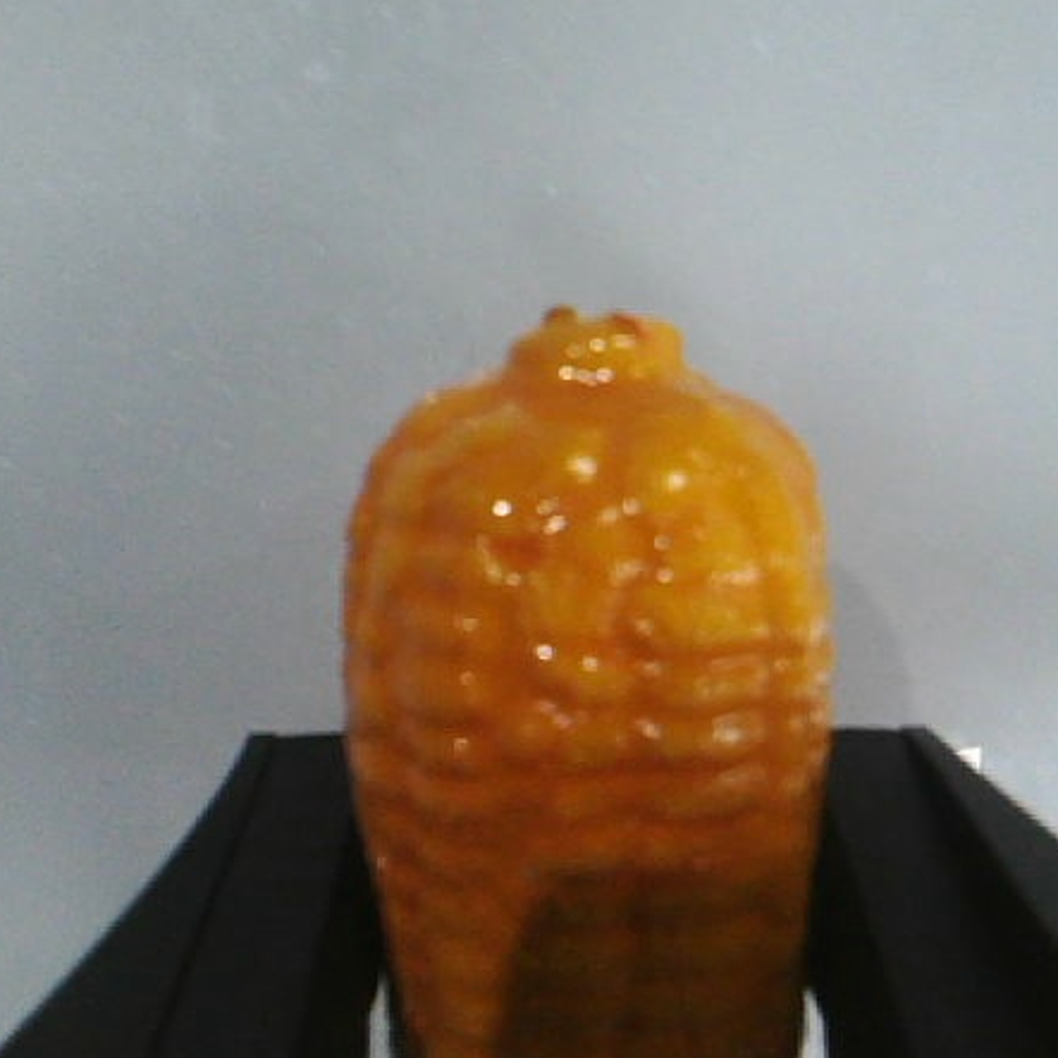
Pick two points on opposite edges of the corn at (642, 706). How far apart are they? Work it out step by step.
Actual size ≈ 3.9 cm
Edge pixels: (352, 706), (829, 706)
Size in the image = 829 − 352 = 477 px
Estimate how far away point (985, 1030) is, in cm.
7.6
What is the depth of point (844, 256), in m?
0.15
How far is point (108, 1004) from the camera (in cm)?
7.6
